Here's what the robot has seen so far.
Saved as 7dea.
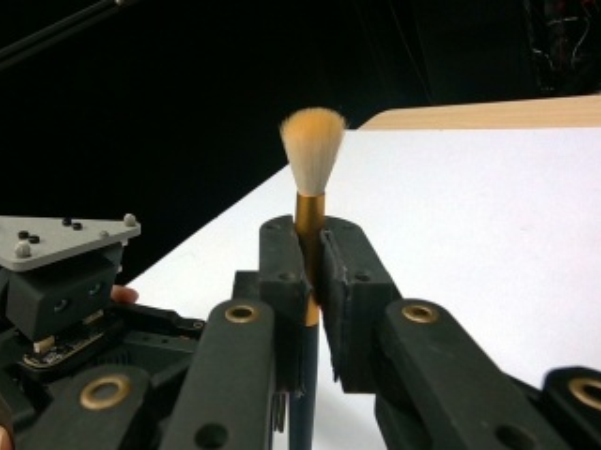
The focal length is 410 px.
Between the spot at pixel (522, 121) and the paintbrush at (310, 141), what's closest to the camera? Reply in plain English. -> I'd say the paintbrush at (310, 141).
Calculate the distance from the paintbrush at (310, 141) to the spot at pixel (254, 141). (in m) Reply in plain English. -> Around 1.435 m, point to point.
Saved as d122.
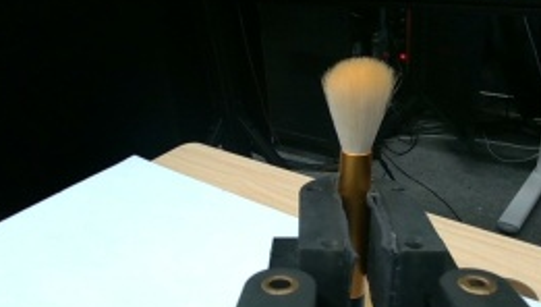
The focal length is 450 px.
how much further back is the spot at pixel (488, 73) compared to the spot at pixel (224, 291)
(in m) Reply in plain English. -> Looks like 1.539 m.
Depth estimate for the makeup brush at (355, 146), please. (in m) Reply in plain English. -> 0.094 m from the camera.
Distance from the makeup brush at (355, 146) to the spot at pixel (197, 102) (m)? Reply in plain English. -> Estimated: 1.721 m.
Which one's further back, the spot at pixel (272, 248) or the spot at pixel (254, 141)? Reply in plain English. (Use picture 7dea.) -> The spot at pixel (254, 141), by depth.
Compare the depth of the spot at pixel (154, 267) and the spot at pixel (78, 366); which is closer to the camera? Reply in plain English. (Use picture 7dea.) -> The spot at pixel (78, 366), by the look of it.
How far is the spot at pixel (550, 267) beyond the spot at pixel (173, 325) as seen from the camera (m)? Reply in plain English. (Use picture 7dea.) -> Around 0.063 m deeper.
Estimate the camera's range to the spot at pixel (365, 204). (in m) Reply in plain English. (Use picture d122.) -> Looks like 0.097 m.
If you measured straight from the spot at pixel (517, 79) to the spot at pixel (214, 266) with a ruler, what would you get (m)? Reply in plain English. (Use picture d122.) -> Around 1.833 m.
